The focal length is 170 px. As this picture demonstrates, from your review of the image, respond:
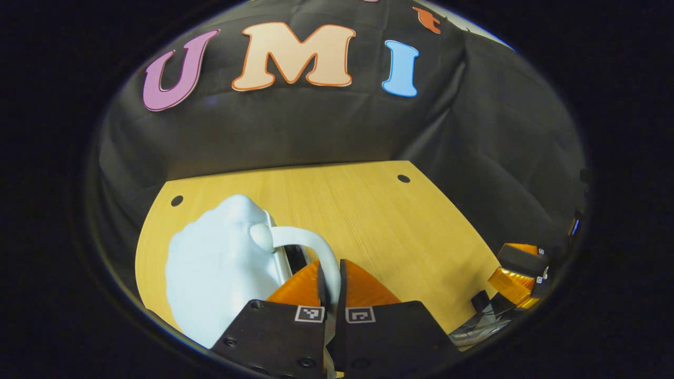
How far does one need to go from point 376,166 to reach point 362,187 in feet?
0.59

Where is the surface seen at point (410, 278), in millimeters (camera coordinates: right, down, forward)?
(168, 218, 307)

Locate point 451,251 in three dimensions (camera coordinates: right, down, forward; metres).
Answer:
(0.325, 0.188, 0.367)

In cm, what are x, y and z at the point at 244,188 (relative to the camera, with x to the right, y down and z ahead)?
(-28.8, -1.8, 47.0)

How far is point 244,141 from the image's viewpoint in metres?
0.44

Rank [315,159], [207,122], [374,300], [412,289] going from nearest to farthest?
1. [374,300]
2. [412,289]
3. [207,122]
4. [315,159]

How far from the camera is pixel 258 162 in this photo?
518 millimetres

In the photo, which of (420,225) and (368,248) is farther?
(420,225)

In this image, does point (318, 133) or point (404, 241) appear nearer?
point (404, 241)

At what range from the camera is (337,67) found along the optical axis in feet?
1.15

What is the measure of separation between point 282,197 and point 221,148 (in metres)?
0.27

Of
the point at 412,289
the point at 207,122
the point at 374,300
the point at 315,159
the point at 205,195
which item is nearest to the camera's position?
the point at 374,300

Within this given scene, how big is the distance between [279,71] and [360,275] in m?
0.50

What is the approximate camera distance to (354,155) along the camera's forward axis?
0.62 m

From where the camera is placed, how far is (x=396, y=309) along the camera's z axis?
2.37 inches

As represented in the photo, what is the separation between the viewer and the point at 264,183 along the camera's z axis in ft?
1.64

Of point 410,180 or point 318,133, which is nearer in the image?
point 318,133

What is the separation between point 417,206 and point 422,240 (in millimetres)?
147

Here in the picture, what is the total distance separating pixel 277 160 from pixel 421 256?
0.55m

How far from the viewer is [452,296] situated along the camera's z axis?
260 millimetres

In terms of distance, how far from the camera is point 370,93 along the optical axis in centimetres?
44.7

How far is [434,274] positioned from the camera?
313 millimetres

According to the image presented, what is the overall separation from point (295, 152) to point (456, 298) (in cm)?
68.6
